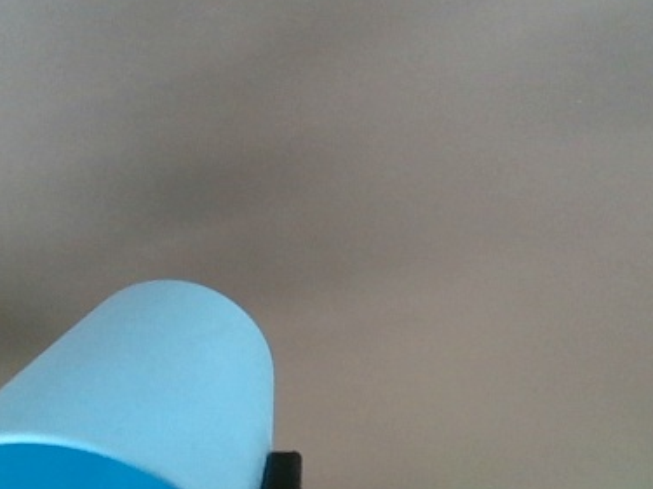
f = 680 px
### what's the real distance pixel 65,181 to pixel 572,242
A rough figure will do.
31 centimeters

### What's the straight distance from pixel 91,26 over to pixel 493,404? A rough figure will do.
36 centimeters

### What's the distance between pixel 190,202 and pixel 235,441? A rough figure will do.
28 centimeters

